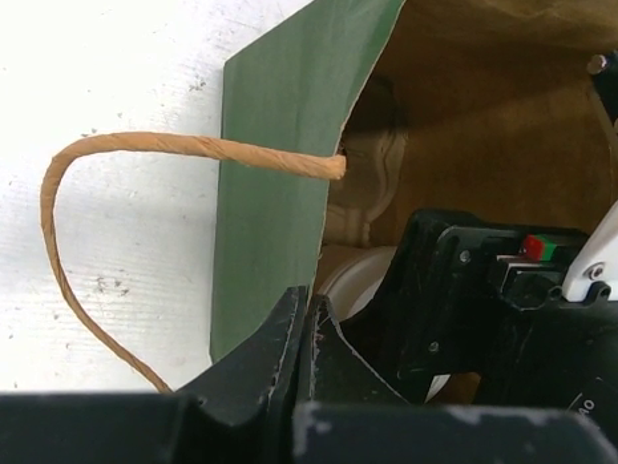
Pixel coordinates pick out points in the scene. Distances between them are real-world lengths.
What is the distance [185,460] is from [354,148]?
35.5cm

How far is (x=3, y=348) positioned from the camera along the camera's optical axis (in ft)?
1.134

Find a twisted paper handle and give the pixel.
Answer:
(104,142)

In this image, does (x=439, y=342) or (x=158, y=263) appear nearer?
(x=439, y=342)

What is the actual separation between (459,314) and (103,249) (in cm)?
27.4

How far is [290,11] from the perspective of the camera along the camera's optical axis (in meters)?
0.382

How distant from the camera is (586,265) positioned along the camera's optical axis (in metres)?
0.146

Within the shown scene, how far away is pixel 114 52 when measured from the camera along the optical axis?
34.4 centimetres

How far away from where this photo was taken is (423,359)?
161mm

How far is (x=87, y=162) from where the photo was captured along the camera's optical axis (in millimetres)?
347

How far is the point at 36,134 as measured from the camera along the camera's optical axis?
0.335m

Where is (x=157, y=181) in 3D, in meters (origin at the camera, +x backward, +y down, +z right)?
(-0.366, -0.035, -0.105)

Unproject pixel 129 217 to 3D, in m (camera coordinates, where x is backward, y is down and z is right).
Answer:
(-0.362, -0.010, -0.123)

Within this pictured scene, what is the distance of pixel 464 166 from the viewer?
0.322 meters

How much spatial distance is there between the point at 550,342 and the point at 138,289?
0.956ft

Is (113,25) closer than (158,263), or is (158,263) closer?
(113,25)

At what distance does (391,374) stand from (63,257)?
26.8cm

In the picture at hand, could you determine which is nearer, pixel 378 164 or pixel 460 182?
pixel 460 182
